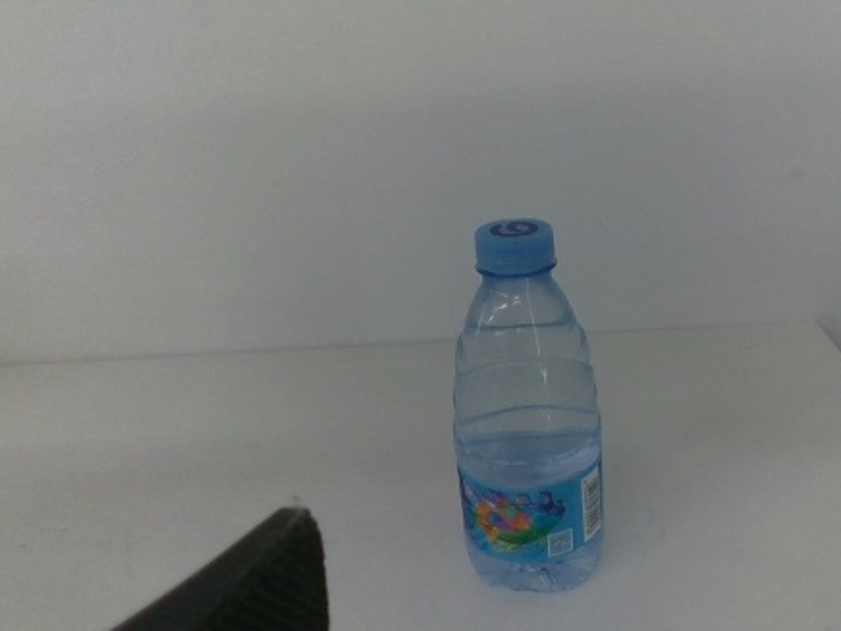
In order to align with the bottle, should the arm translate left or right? Left
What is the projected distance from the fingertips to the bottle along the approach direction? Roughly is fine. 230 millimeters
